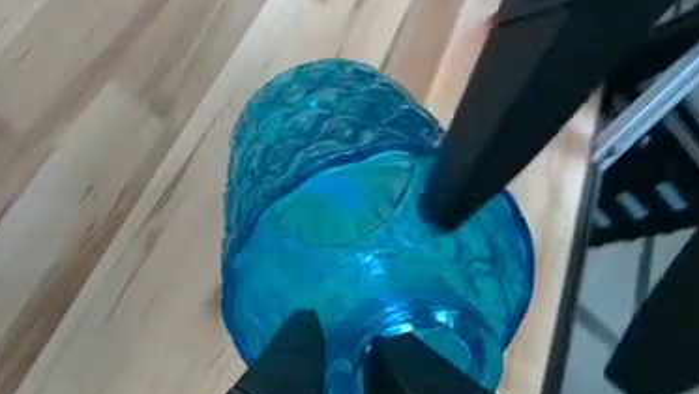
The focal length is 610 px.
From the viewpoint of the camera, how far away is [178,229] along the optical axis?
298 mm

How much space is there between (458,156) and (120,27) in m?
0.263

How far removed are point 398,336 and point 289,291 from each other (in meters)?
0.026

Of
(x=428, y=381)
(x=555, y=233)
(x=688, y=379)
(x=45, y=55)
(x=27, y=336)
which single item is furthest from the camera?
(x=555, y=233)

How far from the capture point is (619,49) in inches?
3.54

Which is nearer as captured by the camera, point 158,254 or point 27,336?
point 27,336

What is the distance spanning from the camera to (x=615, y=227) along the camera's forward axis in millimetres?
775

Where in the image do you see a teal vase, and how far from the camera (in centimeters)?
(366,250), 10.9 centimeters

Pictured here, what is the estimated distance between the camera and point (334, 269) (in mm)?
108

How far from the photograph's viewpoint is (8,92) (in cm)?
26.3

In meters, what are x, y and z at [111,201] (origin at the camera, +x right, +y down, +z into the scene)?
(-0.113, 0.002, 0.280)

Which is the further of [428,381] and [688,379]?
[688,379]

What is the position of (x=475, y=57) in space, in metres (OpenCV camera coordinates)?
(0.098, -0.110, 0.501)

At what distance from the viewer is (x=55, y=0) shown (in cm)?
28.9

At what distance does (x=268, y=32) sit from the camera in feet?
1.217

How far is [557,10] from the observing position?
90 millimetres

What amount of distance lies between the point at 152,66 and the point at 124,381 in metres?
0.160

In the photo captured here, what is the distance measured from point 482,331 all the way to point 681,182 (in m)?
0.677
